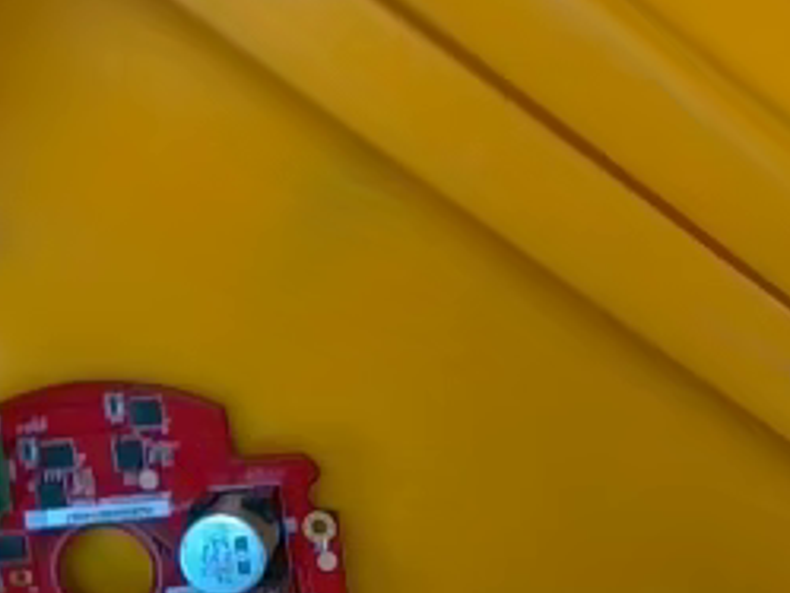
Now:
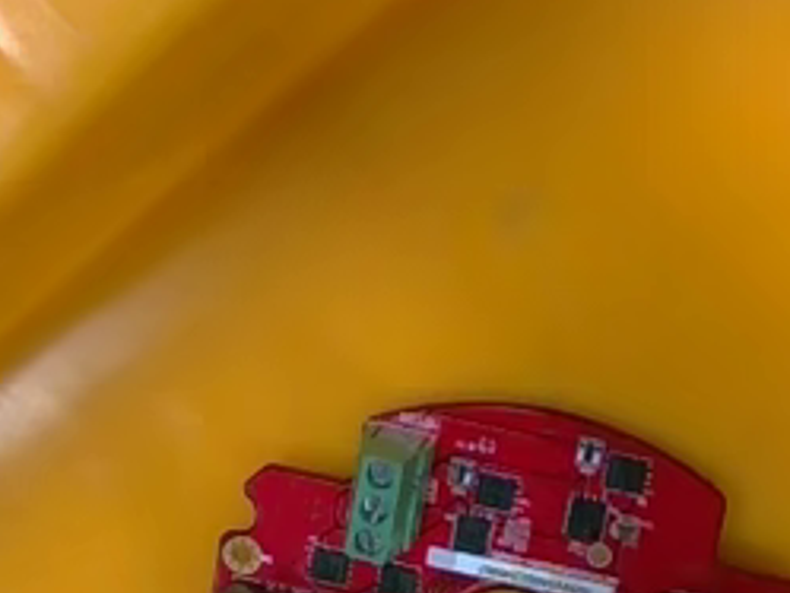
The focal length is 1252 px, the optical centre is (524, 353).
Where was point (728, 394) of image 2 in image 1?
[196, 330]
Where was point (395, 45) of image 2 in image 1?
out of view
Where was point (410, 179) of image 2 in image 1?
out of view
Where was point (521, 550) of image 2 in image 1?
[92, 493]
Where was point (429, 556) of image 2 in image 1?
[27, 520]
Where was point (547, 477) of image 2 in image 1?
[90, 433]
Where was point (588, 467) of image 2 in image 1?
[117, 416]
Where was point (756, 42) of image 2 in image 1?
[108, 74]
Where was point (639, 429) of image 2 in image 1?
[145, 377]
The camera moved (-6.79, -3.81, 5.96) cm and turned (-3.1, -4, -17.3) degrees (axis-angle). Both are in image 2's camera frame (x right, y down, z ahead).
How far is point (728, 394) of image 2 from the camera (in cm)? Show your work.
In image 1: (196, 330)
Lens distortion: small
Without the rotation = (196, 330) rotated by (3.1, 4, 17.3) degrees = (317, 181)
Disparity in x = 317 - 728 = -411 px
Pixels from centre = 317 - 524 = -207 px
Depth = (focal length * move right - pixels from centre * move ahead) / disparity = (1252 * (-6.79) - (-207) * 5.96) / (-411) = (-8501.08 - (-1233.72)) / (-411) = -7267.36 / (-411) = 17.7 cm
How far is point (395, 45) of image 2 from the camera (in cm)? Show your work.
In image 1: out of view, so can't triangulate
Depth: about 16.6 cm
